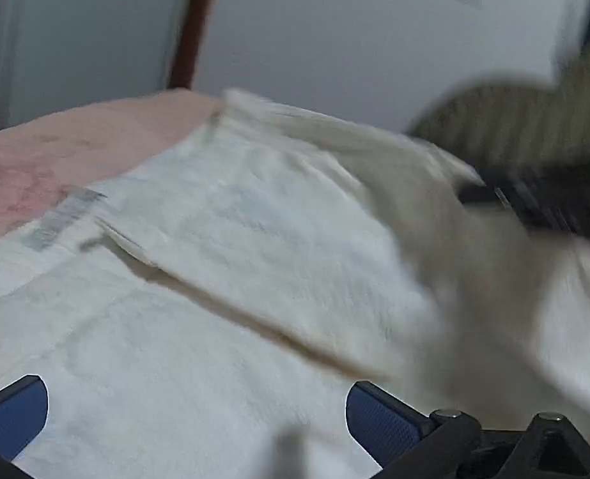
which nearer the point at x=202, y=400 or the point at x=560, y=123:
The point at x=202, y=400
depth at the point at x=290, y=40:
57.2 in
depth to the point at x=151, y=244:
8.9 in
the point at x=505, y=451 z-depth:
3.5 in
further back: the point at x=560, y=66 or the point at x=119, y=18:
The point at x=560, y=66
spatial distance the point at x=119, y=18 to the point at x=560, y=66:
52.2 in
